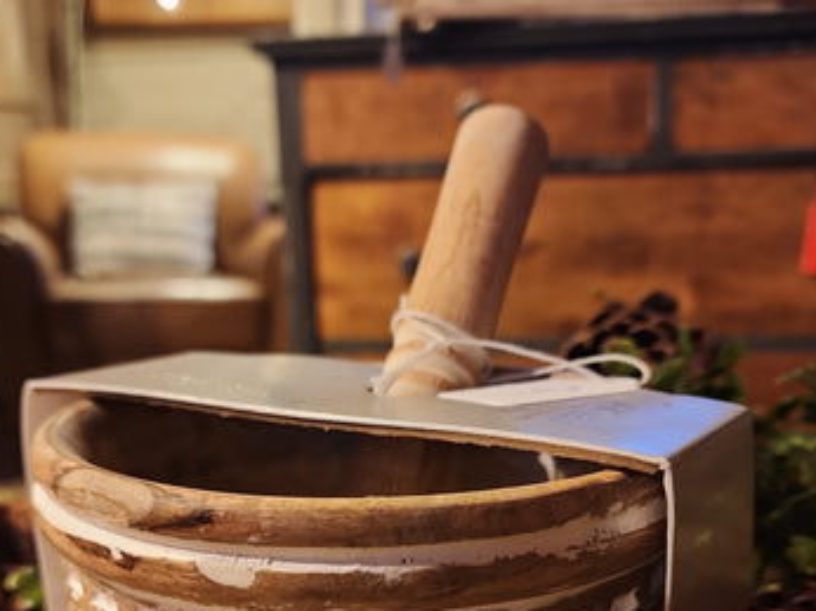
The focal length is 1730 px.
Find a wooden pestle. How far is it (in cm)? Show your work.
Position in the image: (470, 246)
Opposite edges: (418, 395), (515, 107)
Size in pixels = √((515 - 418)² + (395 - 107)²) = 304 px
Real size ≈ 7.1 cm
Distance from the camera = focal length × real size / size in pixels = 1730 × 7.1 / 304 = 40.4 cm
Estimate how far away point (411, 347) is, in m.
0.395
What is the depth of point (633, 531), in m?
0.331
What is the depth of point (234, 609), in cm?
32.3
